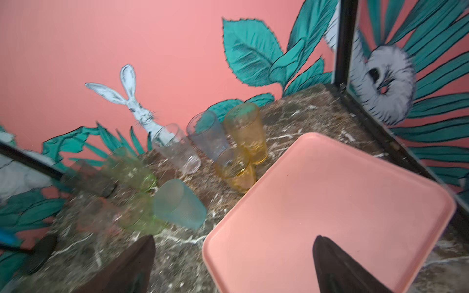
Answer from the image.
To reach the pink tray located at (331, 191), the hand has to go right.
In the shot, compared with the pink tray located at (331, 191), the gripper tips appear lower.
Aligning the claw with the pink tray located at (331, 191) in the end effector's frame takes 20.5 cm right and 13.2 cm down.
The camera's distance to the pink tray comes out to 33.5 cm.
